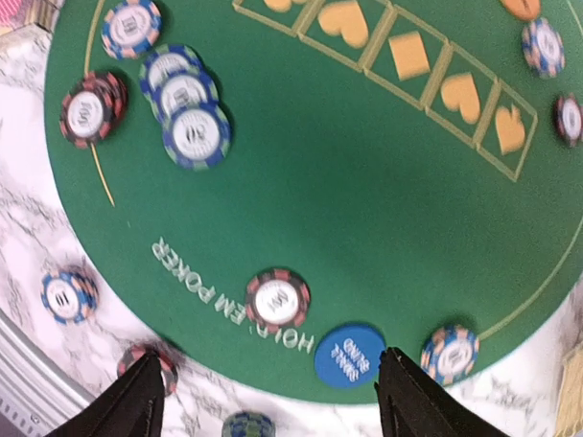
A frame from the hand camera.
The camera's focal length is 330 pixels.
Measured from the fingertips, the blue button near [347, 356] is 0.12 m away.
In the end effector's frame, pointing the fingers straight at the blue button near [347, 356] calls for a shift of 0.05 m to the right and 0.09 m down.
